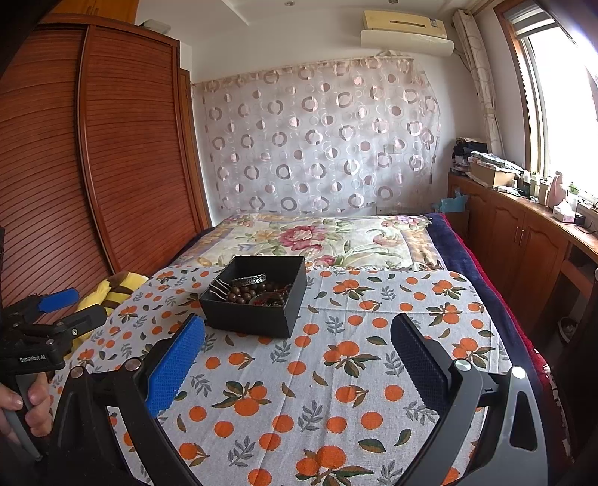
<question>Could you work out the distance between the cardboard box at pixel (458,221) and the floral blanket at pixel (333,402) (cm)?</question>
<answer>185.9 cm.</answer>
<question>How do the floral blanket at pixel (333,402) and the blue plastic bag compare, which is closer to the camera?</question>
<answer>The floral blanket.</answer>
